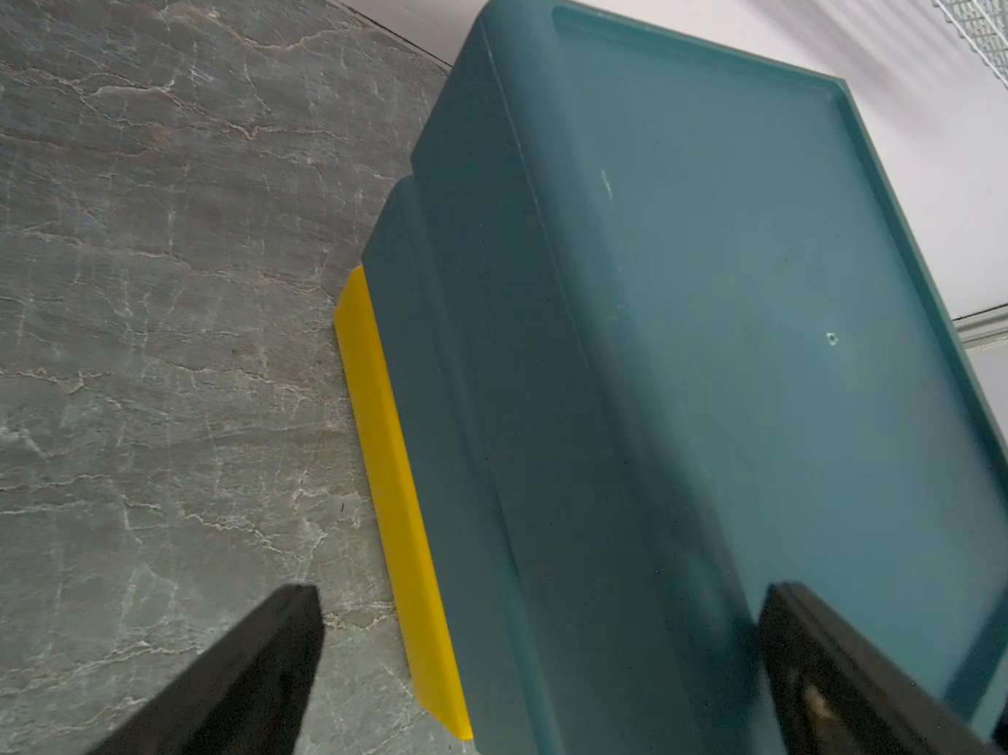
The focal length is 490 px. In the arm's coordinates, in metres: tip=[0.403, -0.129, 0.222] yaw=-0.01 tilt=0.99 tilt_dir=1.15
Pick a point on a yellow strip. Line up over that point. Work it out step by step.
Yellow strip: at (440, 670)
Going straight down, the gripper lands at: (326, 577)
Error right in the picture ≈ 0.040 m
Error up in the picture ≈ -0.034 m
Picture right, in the arm's axes = (cos(yaw), sin(yaw)) = (cos(-0.01), sin(-0.01)) = (1.000, -0.010)
Picture up, in the arm's axes = (-sin(yaw), cos(yaw)) = (0.010, 1.000)
Move = error right × picture right + error up × picture up = 0.040 × (1.000, -0.010) + (-0.034) × (0.010, 1.000) = (0.040, -0.034) m
Goal = tip + move = (0.403, -0.129) + (0.040, -0.034) = (0.443, -0.163) m
Distance to move = √(0.040² + (-0.034)²) = 0.052 m
Lined up already (within 0.02 m)? 0.052 ≥ 0.02, so no
